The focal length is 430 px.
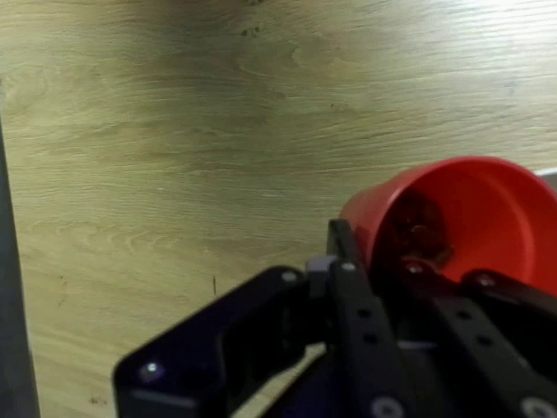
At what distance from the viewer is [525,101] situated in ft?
0.92

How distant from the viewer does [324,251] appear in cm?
35.7

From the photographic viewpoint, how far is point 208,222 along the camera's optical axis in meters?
0.40

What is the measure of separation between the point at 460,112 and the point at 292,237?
16.2 cm

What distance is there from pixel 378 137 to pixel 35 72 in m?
0.38

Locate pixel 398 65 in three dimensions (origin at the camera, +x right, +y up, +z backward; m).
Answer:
(0.086, 0.103, -0.308)

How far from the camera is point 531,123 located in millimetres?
281

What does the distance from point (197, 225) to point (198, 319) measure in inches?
12.24

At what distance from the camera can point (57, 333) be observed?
1.715 feet

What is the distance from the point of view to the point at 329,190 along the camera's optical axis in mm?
346

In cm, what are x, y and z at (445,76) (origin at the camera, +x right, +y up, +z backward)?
(11.5, 9.2, -29.6)

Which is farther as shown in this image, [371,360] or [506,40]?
[506,40]

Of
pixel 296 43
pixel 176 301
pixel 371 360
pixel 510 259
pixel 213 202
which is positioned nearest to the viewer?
pixel 371 360

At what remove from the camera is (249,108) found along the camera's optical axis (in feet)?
1.19

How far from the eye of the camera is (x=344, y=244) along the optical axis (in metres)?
0.14

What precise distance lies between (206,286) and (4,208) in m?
0.30

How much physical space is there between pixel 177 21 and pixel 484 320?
36.2 cm

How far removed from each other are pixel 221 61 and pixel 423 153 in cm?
18.4

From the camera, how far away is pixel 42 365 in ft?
1.79

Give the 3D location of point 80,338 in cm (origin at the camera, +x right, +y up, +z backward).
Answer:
(-23.7, -15.5, -50.5)

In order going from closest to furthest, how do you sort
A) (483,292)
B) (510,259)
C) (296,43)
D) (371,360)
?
(371,360) → (483,292) → (510,259) → (296,43)

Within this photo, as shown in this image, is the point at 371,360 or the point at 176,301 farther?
the point at 176,301

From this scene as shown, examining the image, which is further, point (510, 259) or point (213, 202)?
point (213, 202)
